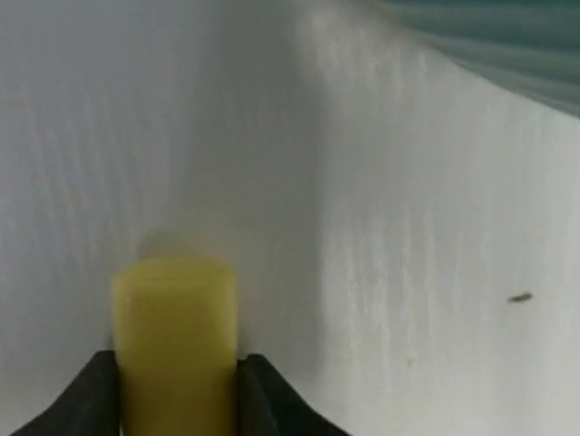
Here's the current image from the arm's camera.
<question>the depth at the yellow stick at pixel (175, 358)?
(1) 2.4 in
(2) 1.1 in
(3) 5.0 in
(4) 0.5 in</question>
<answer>3</answer>
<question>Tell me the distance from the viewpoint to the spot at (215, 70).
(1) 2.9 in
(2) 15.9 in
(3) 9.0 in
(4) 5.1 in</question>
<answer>4</answer>
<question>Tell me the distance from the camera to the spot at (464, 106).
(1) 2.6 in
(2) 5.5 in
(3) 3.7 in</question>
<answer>2</answer>
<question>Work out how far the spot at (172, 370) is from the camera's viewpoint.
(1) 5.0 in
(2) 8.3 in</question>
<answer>1</answer>
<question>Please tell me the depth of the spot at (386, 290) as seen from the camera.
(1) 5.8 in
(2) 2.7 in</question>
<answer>1</answer>
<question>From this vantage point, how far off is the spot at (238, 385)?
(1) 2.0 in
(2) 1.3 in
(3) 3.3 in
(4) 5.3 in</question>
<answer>4</answer>
